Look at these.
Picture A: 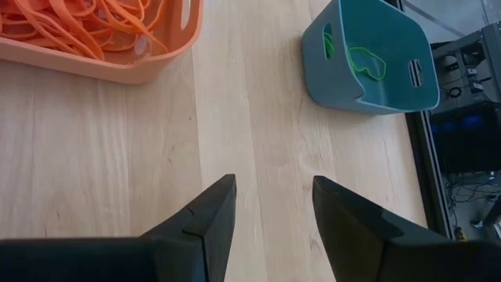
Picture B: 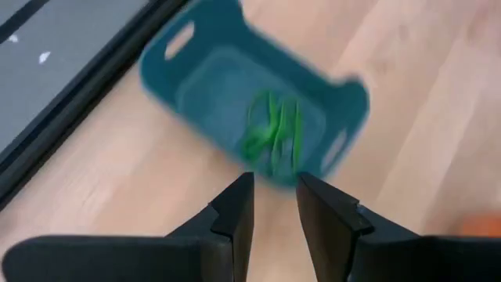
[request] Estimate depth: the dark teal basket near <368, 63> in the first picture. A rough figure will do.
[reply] 31 centimetres.
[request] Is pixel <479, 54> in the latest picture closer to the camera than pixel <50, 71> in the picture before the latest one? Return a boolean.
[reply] False
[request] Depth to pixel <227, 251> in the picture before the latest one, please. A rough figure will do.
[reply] 9 centimetres.
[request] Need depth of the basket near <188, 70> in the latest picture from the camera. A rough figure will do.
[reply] 22 centimetres.
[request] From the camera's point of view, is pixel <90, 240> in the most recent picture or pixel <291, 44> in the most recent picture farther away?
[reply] Pixel <291, 44> in the most recent picture.
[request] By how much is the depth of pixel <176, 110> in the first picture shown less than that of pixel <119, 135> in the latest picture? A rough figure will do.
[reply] 4 centimetres.
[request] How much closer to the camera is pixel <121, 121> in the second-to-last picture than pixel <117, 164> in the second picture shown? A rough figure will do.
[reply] 5 centimetres.
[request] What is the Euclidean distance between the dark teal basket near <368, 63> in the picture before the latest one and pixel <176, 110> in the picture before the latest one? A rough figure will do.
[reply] 25 centimetres.
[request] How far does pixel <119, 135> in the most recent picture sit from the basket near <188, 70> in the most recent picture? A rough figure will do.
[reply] 8 centimetres.
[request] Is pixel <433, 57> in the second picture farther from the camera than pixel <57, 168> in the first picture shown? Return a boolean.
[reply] True
